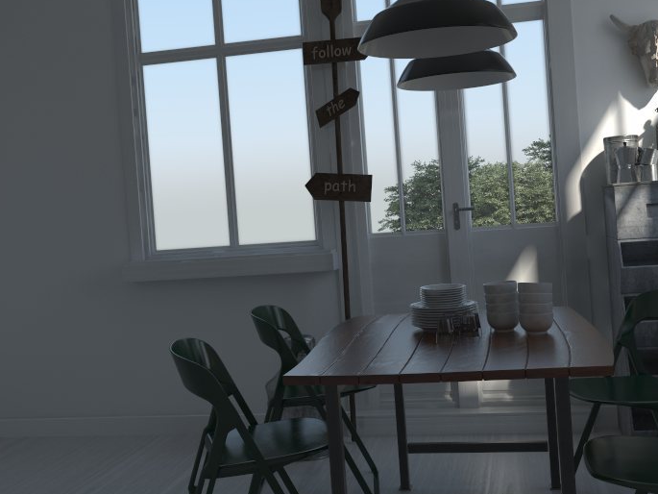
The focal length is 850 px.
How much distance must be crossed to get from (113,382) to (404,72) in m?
3.14

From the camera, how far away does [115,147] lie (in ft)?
19.7

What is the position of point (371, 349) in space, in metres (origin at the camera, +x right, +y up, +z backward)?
(0.17, -0.41, -3.41)

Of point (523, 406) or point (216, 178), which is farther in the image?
point (216, 178)

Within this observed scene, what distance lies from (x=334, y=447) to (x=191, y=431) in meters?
3.25

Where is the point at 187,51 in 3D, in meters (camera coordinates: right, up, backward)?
(-0.98, 1.36, -5.90)

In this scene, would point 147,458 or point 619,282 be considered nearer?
point 619,282

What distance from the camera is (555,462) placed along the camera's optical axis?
430 cm

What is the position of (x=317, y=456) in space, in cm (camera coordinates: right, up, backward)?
(-7, -125, -513)

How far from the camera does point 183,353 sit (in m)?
3.60

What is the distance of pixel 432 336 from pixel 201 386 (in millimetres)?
1027

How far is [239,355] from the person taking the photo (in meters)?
5.89

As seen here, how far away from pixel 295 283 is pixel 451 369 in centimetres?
301

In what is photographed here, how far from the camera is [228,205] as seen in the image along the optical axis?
5.91 meters

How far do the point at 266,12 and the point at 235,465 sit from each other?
3.54 meters

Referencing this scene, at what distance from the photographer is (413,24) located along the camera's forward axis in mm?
3170

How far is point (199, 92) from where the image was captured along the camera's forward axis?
5.91m

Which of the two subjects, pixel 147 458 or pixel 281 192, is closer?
pixel 147 458

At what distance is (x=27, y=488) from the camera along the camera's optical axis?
5.00m

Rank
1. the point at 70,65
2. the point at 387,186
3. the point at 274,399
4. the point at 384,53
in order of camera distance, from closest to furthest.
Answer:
the point at 384,53, the point at 274,399, the point at 387,186, the point at 70,65

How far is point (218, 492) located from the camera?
4.67 metres

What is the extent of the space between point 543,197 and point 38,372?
12.4 ft

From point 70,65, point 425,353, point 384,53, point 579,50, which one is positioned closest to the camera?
point 425,353
